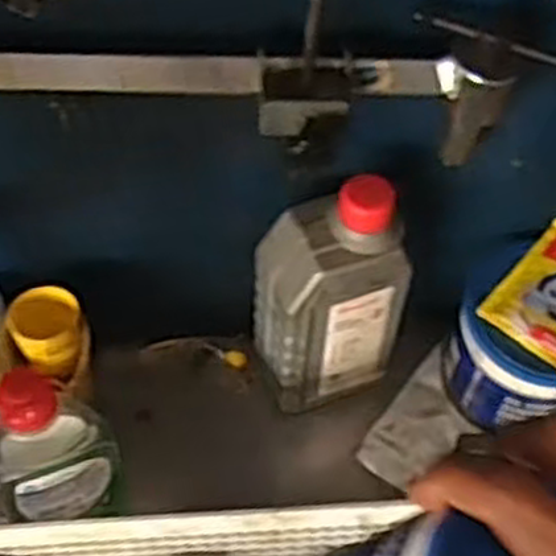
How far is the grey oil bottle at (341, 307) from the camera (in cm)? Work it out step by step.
Endpoints: (349, 177), (349, 394)
True size ≈ 13.2 cm
Size in the image = 394 - 177 = 217 px
Focal length ≈ 990 px
Depth = focal length × true size / size in the image = 990 × 13.2 / 217 = 60.2 cm
